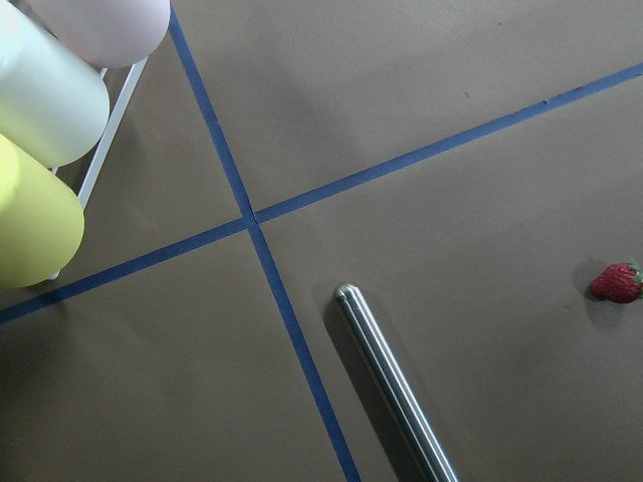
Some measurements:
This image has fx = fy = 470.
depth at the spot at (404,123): 15.2 inches.
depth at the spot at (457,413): 14.0 inches.
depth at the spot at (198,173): 14.6 inches.
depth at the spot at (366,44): 15.5 inches.
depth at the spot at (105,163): 14.5 inches.
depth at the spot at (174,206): 14.5 inches.
